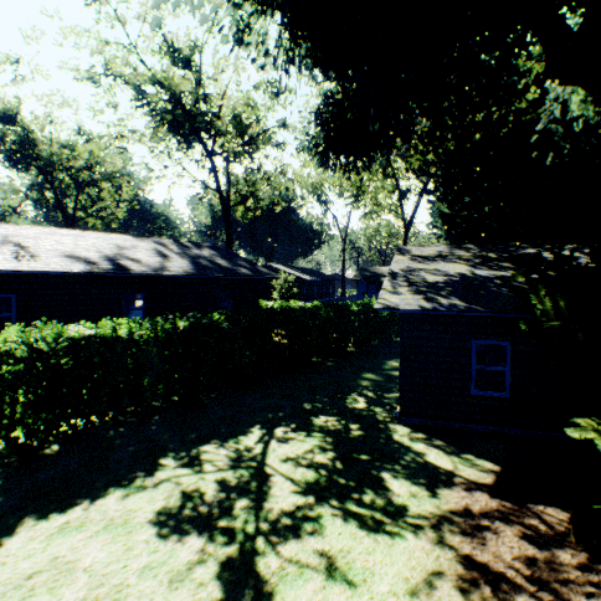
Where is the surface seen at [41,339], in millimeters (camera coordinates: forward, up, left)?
(10300, -931, 6210)

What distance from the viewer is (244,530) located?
7.04 m

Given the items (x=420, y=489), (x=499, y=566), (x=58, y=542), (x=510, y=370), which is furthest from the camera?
(x=510, y=370)

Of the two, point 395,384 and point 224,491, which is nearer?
point 224,491

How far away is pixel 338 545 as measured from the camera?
656 centimetres

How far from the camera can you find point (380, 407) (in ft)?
44.2

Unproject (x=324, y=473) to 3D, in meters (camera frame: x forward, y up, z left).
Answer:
(8.97, -3.85, -0.59)

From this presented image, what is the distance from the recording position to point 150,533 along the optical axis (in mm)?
7070

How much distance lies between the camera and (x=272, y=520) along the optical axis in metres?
7.30

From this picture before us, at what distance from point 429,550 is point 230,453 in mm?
5319

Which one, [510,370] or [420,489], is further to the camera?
[510,370]

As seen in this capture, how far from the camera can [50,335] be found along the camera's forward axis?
10.3m

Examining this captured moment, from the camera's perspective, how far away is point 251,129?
28.7 metres

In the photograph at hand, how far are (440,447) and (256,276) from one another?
15149mm

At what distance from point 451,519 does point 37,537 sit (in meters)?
7.04

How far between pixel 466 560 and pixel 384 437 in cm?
486

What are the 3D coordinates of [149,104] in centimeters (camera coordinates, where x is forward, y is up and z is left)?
(2736, 1319, 999)

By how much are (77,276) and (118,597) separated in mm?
14929

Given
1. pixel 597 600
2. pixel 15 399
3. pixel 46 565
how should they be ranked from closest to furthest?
pixel 597 600
pixel 46 565
pixel 15 399

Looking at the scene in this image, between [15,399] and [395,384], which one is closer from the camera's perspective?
[15,399]

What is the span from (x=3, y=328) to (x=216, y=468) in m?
21.6

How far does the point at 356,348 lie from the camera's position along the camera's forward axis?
77.2 ft

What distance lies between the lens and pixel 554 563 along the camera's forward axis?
19.5 ft
